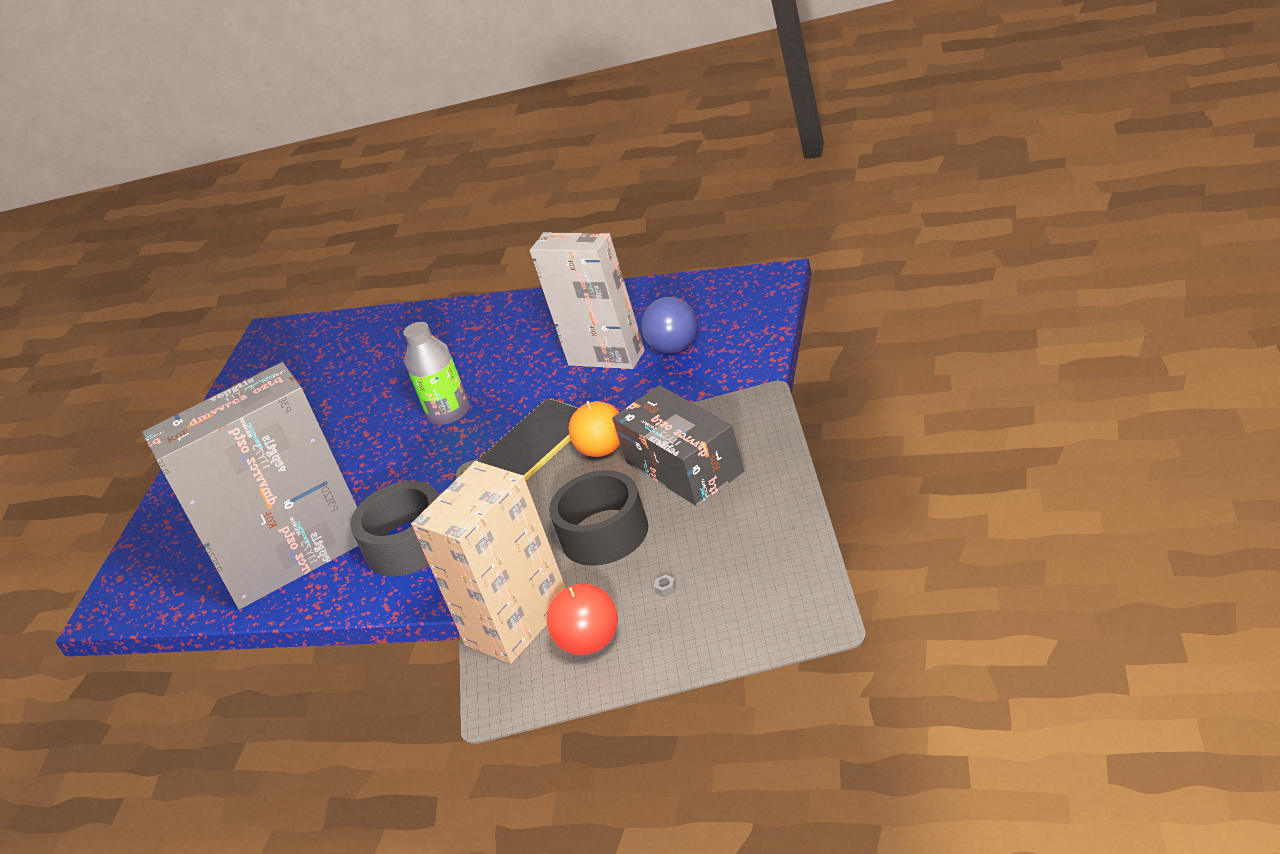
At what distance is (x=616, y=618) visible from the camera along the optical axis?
5.095ft

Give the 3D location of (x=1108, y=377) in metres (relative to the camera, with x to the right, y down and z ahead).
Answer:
(0.769, -0.081, 2.659)

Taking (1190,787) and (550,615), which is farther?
(1190,787)

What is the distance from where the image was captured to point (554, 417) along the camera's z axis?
1874 mm

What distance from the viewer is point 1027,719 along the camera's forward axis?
215.1 centimetres

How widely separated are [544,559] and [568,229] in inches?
77.69

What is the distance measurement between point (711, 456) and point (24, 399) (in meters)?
2.280

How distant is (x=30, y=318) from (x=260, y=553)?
230.9 centimetres

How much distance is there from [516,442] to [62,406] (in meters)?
1.902

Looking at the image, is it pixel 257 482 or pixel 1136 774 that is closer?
pixel 257 482

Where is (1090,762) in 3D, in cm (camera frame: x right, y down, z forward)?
(57.7, 42.9, 207.2)

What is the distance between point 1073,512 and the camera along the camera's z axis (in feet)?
7.984

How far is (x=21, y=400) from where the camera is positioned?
11.426 ft

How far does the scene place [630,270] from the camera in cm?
328.8

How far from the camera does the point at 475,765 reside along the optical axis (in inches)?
91.69

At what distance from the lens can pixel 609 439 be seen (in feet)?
5.826
